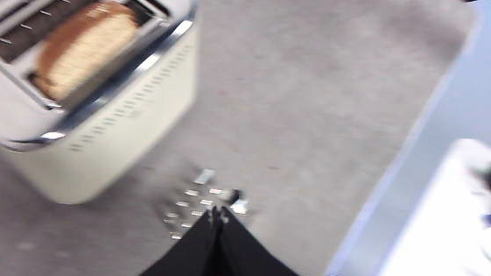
**Hooking the toaster and towing it leftward across the picture would take it which way, away from the centre or toward the centre?**
Away from the centre

**Drag the toaster horizontally toward the nearest side edge of the frame. Which of its sides is at the back, right or left?**
Right

